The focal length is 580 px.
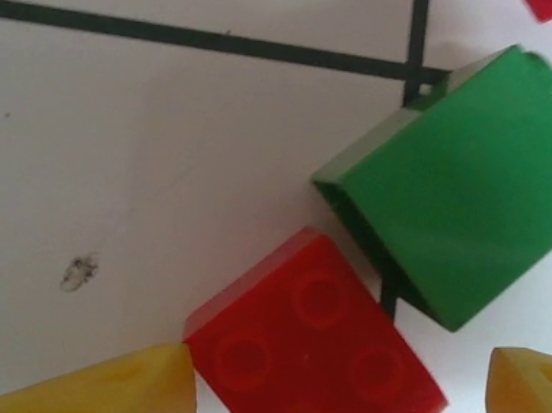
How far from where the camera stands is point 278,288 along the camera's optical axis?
10.1cm

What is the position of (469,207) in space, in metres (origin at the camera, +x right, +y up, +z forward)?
(0.032, 0.000, 0.092)

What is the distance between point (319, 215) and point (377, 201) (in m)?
0.03

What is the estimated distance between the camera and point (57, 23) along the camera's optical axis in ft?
0.38

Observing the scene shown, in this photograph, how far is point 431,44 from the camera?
0.12 metres

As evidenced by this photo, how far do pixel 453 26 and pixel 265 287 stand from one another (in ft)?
0.23

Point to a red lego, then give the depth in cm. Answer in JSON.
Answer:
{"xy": [313, 365], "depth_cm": 10.1}

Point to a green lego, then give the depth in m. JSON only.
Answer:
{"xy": [466, 183], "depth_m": 0.091}

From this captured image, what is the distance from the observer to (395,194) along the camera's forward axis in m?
0.09

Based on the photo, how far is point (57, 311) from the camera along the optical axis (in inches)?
4.61

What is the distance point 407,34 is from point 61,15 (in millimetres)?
70

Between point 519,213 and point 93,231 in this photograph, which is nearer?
point 519,213

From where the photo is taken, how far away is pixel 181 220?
4.66 inches

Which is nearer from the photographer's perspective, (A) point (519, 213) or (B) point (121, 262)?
(A) point (519, 213)

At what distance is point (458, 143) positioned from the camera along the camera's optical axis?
9.1 cm

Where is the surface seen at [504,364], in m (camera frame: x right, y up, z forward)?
(0.034, -0.024, 0.085)

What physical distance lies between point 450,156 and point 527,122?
0.58 inches

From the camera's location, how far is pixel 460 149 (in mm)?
91
